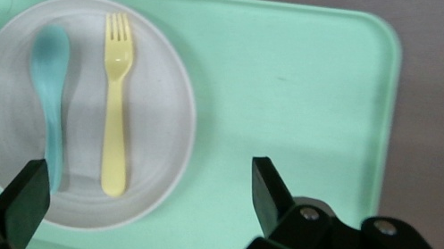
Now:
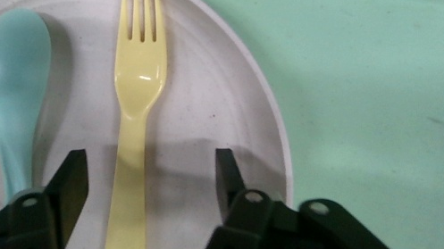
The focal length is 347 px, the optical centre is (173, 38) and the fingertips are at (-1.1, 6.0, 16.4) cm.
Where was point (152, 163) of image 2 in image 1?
[127, 107]
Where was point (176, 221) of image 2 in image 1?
[141, 141]
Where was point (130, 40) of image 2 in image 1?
[112, 40]
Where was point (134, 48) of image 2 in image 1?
[114, 44]
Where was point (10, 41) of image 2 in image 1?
[47, 43]
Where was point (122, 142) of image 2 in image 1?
[110, 96]
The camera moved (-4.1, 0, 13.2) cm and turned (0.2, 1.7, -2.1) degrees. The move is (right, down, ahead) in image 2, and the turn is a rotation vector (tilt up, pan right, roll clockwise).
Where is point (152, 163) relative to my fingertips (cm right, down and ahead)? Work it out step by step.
Match in image 1: (127, 107)
Lens distortion: small
Corrected for the turn = (127, 107) rotated by (-0.2, -1.7, 2.1) degrees = (114, 107)
Parallax in y = 107 - 163 = -56 px
Pixels from centre = 107 - 38 = 69 px
Depth = (focal length * move down - pixels from centre * move ahead) / parallax = (347 * 0 - 69 * 13.2) / (-56) = (0 - 910.8) / (-56) = -910.8 / (-56) = 16.3 cm
Right of the camera = (x - centre x) * depth / focal length = (152 - 173) * 16.3 / 347 = -1.0 cm
Down from the camera = (y - centre y) * depth / focal length = (163 - 38) * 16.3 / 347 = 5.9 cm
From the fingertips = (right, down, depth) - fingertips = (-1.0, 5.9, 16.3) - (-1.1, 6.0, 16.4) = (0.1, -0.1, -0.1) cm
Between the fingers? yes
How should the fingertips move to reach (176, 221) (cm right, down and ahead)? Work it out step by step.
Match in image 1: (141, 141)
Lens distortion: small
Corrected for the turn = (141, 141) rotated by (-0.2, -1.7, 2.1) degrees = (127, 141)
Parallax in y = 141 - 221 = -80 px
Pixels from centre = 141 - 38 = 103 px
Depth = (focal length * move down - pixels from centre * move ahead) / parallax = (347 * 0 - 103 * 13.2) / (-80) = (0 - 1359.6) / (-80) = -1359.6 / (-80) = 17.0 cm
Right of the camera = (x - centre x) * depth / focal length = (176 - 173) * 17.0 / 347 = 0.1 cm
Down from the camera = (y - centre y) * depth / focal length = (221 - 38) * 17.0 / 347 = 9.0 cm
From the fingertips = (right, down, depth) - fingertips = (0.1, 9.0, 17.0) - (-1.1, 6.0, 16.4) = (1.2, 3.0, 0.6) cm
Between the fingers? no
